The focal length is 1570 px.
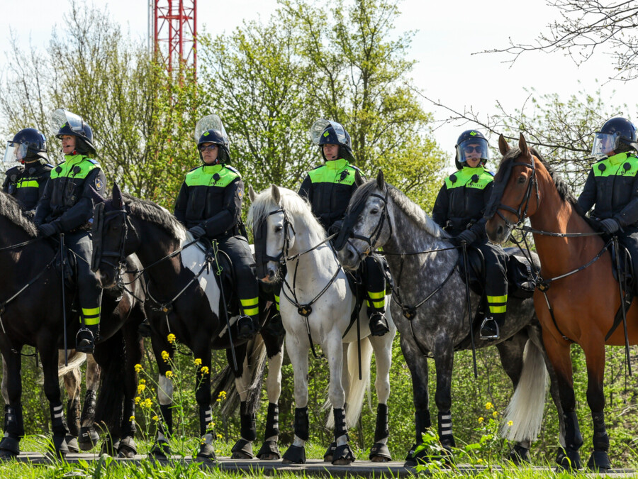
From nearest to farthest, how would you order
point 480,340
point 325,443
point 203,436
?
point 203,436 → point 480,340 → point 325,443

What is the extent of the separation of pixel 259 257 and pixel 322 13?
32658 mm

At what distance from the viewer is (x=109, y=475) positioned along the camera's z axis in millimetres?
11714

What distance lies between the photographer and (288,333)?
1614 centimetres

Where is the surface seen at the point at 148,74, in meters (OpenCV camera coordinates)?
(-5.05, -4.89, 46.46)

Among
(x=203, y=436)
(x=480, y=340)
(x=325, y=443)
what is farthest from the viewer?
(x=325, y=443)

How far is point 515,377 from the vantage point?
18286 millimetres

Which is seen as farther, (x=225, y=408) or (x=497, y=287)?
(x=225, y=408)

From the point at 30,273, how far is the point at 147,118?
97.7 ft

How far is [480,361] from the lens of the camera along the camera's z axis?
1784 inches

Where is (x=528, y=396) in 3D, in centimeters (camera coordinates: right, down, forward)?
(235, 176, 1765)

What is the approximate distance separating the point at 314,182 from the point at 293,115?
25952 mm

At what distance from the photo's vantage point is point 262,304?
17.5 meters

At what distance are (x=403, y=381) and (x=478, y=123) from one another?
27439mm

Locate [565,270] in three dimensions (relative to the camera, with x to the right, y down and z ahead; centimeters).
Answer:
(222, 27, 1418)

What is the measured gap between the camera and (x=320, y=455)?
60.9 ft

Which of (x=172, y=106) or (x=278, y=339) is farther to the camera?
(x=172, y=106)

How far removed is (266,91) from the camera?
43.6m

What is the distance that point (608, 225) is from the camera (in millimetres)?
14226

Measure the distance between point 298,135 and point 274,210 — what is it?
28.2 metres

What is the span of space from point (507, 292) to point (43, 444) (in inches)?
209

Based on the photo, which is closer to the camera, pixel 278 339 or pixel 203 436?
pixel 203 436

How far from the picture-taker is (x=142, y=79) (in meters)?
46.0
